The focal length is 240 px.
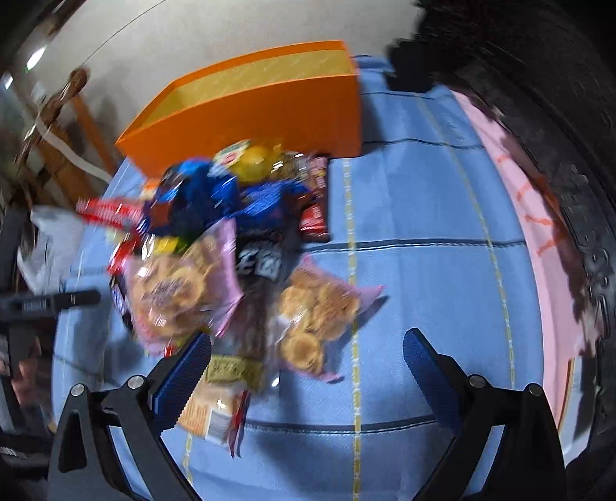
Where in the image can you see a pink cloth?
[533, 232]

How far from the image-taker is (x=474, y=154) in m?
0.271

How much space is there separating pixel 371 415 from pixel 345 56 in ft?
1.613

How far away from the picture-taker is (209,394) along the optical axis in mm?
169

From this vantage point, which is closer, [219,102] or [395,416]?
[395,416]

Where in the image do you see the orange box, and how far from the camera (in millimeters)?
[268, 111], 230 millimeters

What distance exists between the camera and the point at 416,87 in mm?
366

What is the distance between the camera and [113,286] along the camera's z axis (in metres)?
0.230

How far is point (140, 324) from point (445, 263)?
0.869 feet

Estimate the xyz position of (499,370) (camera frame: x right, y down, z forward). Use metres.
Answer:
(0.172, 0.104, 0.144)

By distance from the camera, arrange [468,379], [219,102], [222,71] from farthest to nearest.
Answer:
[222,71] → [219,102] → [468,379]

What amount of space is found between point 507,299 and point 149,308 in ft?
1.019

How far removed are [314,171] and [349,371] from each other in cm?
21.0

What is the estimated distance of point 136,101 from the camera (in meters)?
0.453

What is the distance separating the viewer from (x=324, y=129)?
252mm

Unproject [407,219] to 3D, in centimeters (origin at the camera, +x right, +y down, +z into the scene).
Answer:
(10.2, -3.3, 23.3)

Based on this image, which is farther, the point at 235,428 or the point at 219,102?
the point at 219,102

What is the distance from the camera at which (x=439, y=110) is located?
0.334 m

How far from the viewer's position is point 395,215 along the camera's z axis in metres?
0.237
